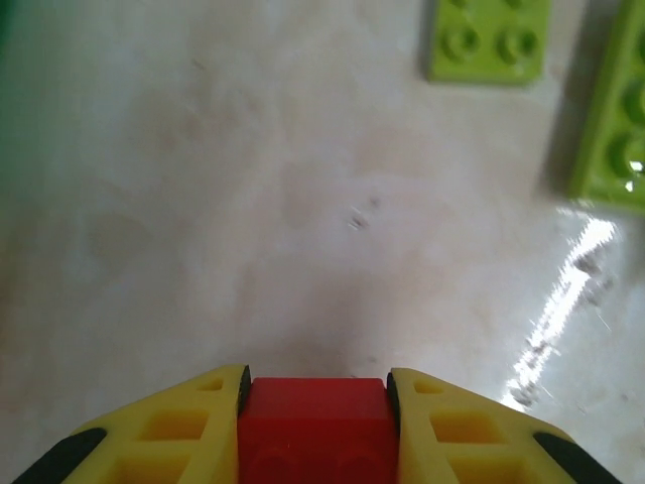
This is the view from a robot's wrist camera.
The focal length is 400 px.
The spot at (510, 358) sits 0.126 m from the camera.
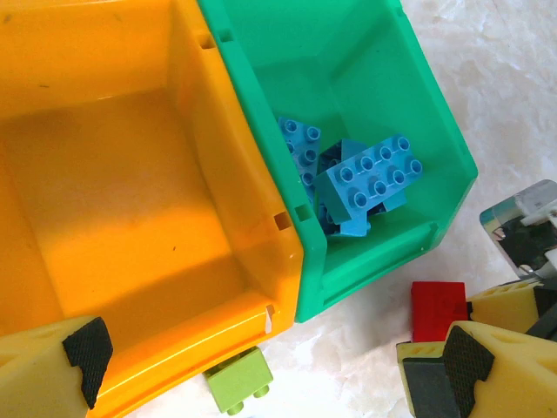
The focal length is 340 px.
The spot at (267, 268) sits 0.171 m from the camera.
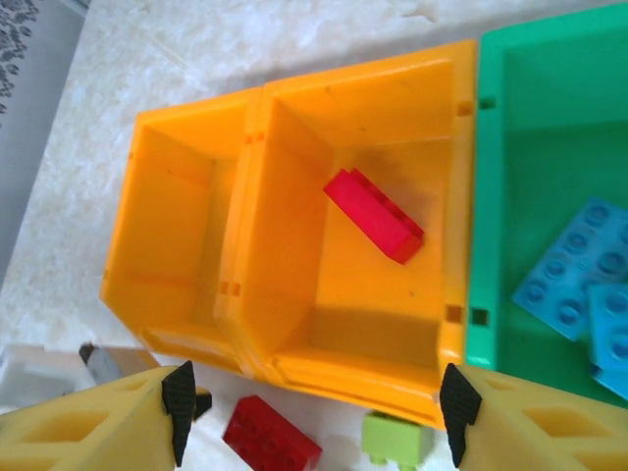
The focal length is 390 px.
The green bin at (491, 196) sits 0.153 m from the camera.
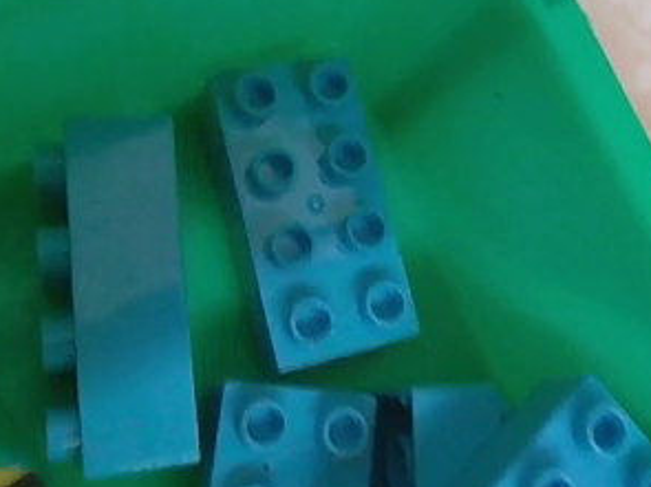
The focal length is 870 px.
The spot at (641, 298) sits 0.150 m from the camera.
